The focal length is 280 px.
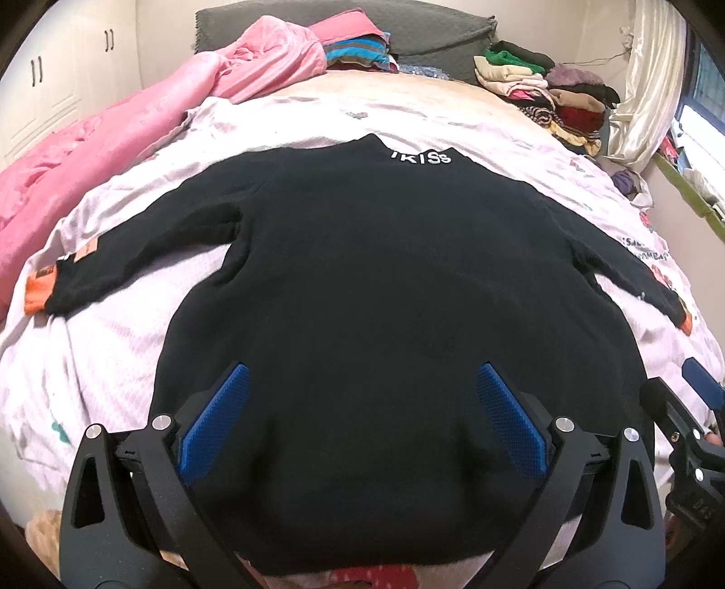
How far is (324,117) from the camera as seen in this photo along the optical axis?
46.6cm

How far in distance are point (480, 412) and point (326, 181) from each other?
0.26m

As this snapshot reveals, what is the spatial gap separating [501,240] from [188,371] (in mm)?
301

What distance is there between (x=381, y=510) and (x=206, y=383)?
12.5 centimetres

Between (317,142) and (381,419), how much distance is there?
1.210 feet

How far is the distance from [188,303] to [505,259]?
0.913 ft

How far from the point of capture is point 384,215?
263 millimetres

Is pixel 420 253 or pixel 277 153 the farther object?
pixel 277 153

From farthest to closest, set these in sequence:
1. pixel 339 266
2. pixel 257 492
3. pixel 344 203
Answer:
pixel 344 203 → pixel 339 266 → pixel 257 492

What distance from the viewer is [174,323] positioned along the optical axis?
0.517ft

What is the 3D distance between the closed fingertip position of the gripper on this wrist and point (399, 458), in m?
0.06

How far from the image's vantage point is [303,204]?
25.8cm

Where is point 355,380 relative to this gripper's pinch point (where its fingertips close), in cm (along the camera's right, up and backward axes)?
(-0.4, -2.1, -3.1)

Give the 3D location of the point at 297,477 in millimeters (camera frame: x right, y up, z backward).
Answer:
(-34, -100, -120)

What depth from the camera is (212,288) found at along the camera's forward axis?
184mm

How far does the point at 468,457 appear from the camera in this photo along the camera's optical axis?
0.13 meters

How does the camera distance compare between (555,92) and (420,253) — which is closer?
(420,253)

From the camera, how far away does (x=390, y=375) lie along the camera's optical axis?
166mm

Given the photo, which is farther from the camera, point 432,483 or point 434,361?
point 434,361

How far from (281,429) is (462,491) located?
11.0 centimetres

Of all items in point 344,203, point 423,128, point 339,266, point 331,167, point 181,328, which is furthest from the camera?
point 423,128

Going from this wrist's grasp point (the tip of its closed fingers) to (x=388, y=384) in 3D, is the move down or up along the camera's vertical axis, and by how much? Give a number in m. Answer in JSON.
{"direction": "down", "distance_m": 0.024}

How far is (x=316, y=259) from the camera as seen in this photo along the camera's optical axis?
0.22 meters

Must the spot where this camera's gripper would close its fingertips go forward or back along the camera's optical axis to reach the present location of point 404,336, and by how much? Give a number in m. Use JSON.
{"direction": "forward", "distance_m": 0.055}

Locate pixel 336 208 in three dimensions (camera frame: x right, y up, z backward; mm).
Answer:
(-25, 77, -262)

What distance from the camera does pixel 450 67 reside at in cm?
142.3

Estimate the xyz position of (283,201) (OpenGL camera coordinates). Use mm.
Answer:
(-76, 84, -256)
